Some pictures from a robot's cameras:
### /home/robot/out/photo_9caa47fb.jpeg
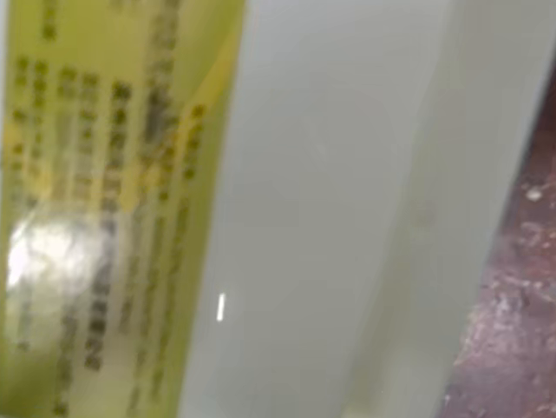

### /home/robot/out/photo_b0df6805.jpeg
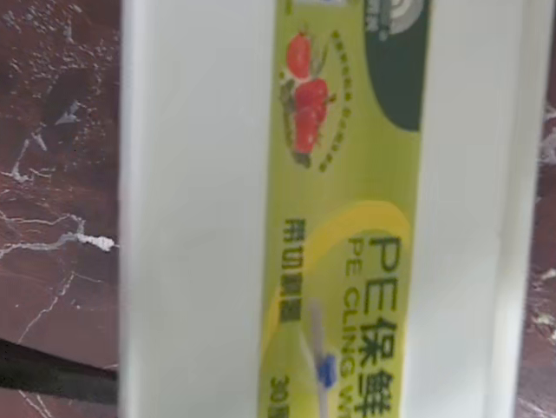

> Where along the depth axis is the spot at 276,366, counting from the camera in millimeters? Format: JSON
{"answer_mm": 92}
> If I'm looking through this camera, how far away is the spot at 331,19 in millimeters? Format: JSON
{"answer_mm": 83}
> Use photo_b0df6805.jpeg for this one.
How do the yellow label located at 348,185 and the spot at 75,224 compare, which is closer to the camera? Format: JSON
{"answer": "yellow label located at 348,185"}
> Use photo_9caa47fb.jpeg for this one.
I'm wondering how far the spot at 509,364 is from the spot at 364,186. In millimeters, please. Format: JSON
{"answer_mm": 122}
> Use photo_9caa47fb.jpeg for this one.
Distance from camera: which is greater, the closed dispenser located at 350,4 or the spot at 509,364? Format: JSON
{"answer": "spot at 509,364"}
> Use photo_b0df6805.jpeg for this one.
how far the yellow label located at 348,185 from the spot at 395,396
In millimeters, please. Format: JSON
{"answer_mm": 37}
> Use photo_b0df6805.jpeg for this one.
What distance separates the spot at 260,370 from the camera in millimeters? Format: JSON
{"answer_mm": 91}
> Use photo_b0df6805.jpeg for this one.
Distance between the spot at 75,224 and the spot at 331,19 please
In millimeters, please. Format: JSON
{"answer_mm": 222}
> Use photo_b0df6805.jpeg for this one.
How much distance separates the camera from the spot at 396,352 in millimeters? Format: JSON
{"answer_mm": 103}
